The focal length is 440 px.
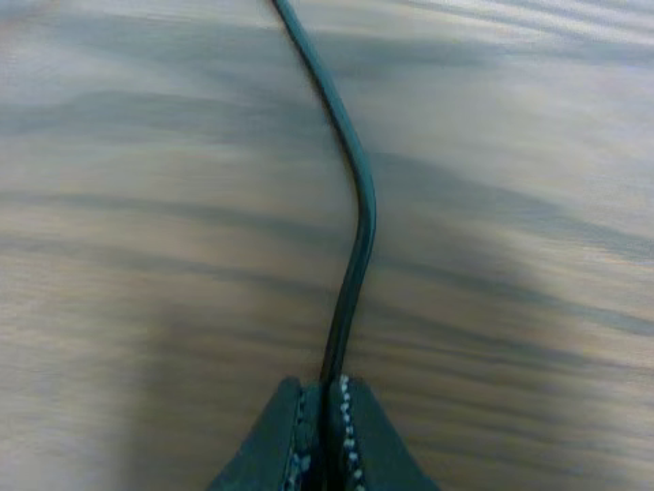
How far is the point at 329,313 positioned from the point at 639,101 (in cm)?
11.2

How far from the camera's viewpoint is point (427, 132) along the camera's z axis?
129 mm

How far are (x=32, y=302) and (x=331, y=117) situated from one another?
9.6cm

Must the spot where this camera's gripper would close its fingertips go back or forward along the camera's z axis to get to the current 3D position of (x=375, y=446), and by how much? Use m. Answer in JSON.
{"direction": "back", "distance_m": 0.031}

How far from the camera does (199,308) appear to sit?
0.11 meters

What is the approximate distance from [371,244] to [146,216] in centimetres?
6.3

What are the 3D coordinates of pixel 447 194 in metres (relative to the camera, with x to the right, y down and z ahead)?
(0.033, -0.014, 0.122)

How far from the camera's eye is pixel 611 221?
11.9cm

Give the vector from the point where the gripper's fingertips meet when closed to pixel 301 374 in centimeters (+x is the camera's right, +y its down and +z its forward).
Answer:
(-0.5, -0.2, 1.3)

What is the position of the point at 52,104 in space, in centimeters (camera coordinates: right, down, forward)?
(-8.5, -4.4, 13.5)

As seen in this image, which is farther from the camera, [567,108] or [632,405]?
[567,108]

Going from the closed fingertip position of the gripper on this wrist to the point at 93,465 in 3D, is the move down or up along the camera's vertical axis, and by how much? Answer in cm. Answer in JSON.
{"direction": "down", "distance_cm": 1.8}

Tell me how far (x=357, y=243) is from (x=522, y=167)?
5.2cm

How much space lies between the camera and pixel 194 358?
110mm

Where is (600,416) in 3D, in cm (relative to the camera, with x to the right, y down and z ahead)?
(6.4, 4.0, 10.3)

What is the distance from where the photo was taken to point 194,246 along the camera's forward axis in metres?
0.12

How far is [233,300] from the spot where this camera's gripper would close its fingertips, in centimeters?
3.5

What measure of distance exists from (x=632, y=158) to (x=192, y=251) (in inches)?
4.95

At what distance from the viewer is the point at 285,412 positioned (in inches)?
2.98

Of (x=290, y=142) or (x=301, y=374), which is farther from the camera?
(x=290, y=142)

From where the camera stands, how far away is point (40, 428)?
0.10 m

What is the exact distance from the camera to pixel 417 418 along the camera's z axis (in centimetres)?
10.4

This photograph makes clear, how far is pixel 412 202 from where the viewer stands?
0.12 metres

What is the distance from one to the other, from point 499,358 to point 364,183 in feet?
0.19
